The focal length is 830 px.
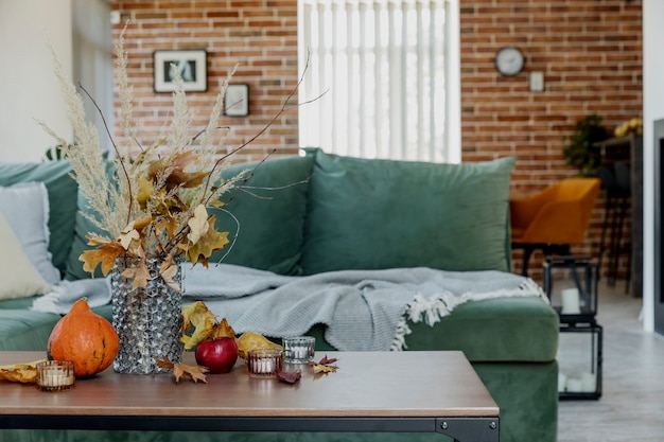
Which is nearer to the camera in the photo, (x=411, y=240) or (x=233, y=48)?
(x=411, y=240)

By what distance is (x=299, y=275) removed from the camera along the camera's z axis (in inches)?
117

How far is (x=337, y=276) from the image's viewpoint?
8.89 feet

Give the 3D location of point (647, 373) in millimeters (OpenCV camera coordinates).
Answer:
(1354, 655, 3562)

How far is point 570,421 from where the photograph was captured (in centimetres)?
279

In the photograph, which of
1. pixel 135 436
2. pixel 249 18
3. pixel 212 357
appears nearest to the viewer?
pixel 212 357

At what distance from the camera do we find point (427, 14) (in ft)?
23.9

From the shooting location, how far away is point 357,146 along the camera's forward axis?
7.38m

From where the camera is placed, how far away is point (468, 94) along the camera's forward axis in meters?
7.19

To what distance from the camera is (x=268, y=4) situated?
7.14m

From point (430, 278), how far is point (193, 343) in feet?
4.17

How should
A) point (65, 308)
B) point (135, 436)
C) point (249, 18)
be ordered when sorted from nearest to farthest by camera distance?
point (135, 436) → point (65, 308) → point (249, 18)

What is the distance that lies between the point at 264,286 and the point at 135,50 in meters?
5.08

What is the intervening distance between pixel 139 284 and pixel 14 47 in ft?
14.7

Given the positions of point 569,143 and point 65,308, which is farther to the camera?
point 569,143

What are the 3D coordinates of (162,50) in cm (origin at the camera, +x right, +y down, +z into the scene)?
(-146, -147, 715)

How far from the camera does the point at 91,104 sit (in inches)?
255

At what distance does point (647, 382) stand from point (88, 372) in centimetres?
264

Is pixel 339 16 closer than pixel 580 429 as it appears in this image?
No

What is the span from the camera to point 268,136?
7.16 m

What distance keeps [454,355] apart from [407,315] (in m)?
0.67

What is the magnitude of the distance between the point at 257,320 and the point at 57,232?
40.6 inches

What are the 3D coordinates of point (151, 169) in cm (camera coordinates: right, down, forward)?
(-32, -9, 149)
